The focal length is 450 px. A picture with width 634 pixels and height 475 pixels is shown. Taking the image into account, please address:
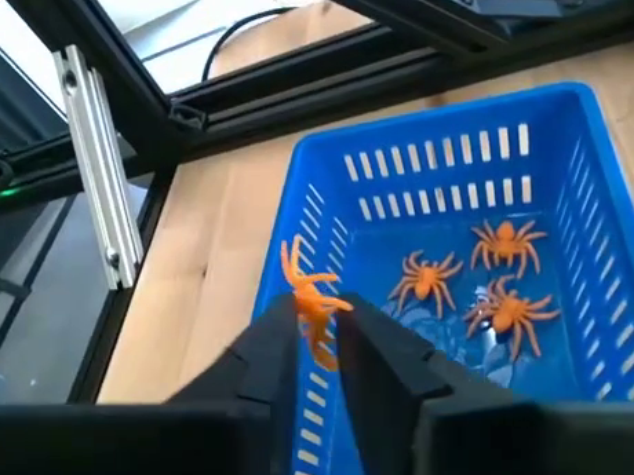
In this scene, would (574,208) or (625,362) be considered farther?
(574,208)

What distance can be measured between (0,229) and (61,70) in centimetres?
202.7

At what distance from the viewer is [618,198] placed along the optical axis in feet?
0.44

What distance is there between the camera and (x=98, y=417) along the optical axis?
0.03 m

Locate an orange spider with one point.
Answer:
(310,302)

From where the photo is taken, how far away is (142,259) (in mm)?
286

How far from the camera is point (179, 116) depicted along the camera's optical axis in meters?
0.32

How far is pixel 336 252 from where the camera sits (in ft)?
0.71

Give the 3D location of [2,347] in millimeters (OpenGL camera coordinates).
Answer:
(-1196, -419, -1594)

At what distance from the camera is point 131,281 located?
10.76 inches

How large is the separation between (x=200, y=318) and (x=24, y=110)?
2.23 metres

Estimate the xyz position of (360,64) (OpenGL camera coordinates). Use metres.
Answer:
(0.030, 0.122, -0.316)

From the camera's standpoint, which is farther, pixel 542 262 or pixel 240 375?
pixel 542 262

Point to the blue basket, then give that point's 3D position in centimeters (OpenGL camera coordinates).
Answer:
[601,262], at (8.6, -0.8, -14.4)

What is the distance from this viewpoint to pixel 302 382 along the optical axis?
0.17 metres

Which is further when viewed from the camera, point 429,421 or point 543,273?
point 543,273

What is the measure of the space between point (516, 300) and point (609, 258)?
46mm

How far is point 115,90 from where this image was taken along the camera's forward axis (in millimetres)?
283

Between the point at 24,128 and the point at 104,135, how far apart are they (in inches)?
83.32
